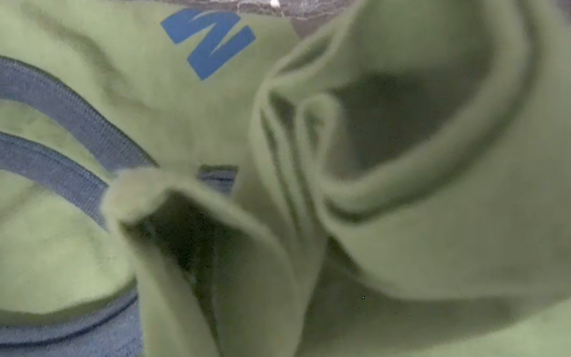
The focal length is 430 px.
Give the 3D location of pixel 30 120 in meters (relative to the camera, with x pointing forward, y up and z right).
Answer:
(0.169, 0.023, -0.109)

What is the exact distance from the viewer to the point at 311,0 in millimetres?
181

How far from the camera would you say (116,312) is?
17.5 centimetres

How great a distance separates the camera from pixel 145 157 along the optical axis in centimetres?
17.0

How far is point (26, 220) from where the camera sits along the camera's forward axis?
0.17m

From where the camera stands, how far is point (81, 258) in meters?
0.17

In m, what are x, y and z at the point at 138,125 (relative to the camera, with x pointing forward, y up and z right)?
(0.171, 0.020, -0.062)

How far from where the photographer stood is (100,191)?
17.0 cm

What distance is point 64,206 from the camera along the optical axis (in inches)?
6.75

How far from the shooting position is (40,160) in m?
0.17

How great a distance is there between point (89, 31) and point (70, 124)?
0.120 ft

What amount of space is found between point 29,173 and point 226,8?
105 mm

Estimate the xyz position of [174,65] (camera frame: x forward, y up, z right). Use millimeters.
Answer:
(170, 43, -46)

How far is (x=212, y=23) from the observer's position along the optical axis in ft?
0.56

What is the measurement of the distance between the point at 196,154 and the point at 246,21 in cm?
5.4
